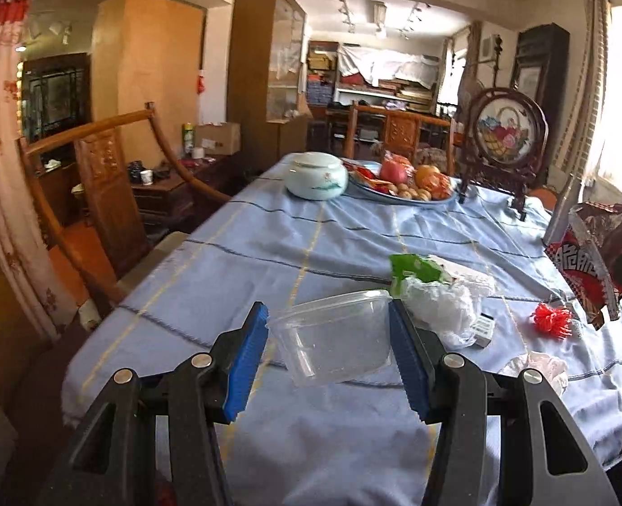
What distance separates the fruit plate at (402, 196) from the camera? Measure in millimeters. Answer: 603
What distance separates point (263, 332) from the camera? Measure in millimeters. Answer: 111
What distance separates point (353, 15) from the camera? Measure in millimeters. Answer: 2809
